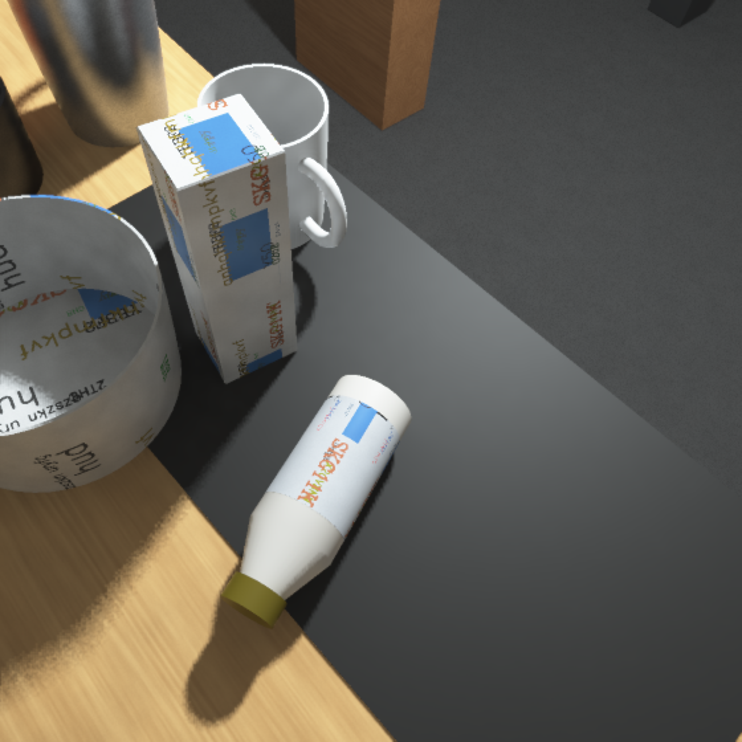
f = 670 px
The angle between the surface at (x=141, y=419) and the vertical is 4°.
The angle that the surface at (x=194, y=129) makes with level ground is 0°.
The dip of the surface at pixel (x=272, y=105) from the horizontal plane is 89°.
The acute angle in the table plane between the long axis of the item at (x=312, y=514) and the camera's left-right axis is 62°.
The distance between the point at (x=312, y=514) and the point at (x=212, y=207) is 6 in.
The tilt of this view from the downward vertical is 31°.
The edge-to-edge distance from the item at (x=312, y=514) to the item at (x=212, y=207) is 2 in.
